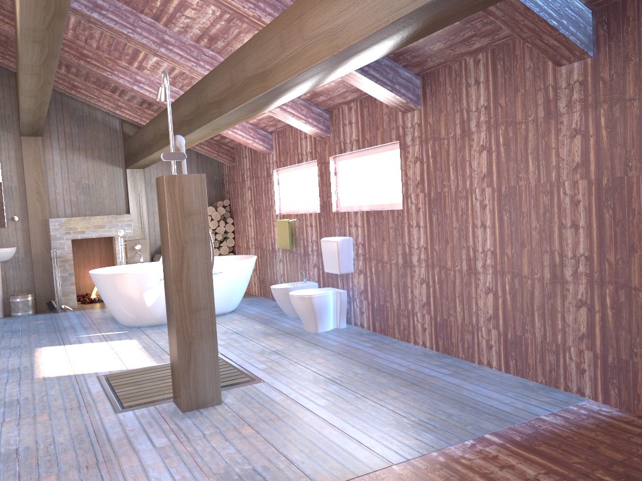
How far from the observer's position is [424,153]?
14.5ft

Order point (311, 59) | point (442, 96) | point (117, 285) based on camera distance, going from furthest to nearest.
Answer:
1. point (117, 285)
2. point (442, 96)
3. point (311, 59)

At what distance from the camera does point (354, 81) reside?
4307 millimetres

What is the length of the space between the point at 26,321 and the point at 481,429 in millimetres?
6201

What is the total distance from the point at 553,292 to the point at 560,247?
29 centimetres

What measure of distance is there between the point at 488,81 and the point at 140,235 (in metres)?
6.21

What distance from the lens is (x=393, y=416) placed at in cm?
319

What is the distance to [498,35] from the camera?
3548mm

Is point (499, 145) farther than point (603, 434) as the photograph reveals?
Yes

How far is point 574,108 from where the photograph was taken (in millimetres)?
3203

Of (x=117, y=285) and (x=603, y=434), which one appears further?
(x=117, y=285)

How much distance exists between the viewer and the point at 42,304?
7886 millimetres

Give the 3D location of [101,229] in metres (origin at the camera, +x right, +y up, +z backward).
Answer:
(-3.21, 0.16, -8.12)

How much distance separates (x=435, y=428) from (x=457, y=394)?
1.81ft

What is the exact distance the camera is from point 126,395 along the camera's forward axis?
384 centimetres

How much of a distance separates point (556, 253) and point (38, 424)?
3343mm

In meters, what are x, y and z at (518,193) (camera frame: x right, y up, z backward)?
(1.28, 0.30, -3.62)

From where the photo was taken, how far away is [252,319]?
248 inches

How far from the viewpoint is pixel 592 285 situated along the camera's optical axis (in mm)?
3192

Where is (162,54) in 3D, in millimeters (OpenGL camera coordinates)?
(-1435, 1691, -5042)

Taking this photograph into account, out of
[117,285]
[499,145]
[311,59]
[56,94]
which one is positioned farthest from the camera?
[56,94]

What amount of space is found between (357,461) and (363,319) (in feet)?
9.39
